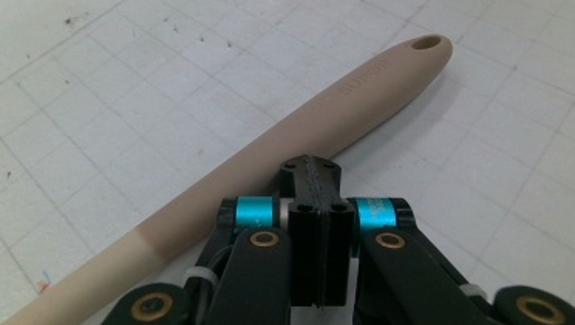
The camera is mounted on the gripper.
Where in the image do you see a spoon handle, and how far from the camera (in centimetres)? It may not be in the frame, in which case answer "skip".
(x=348, y=101), 10.4 centimeters
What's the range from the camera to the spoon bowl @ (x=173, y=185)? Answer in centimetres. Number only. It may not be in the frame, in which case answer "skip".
skip
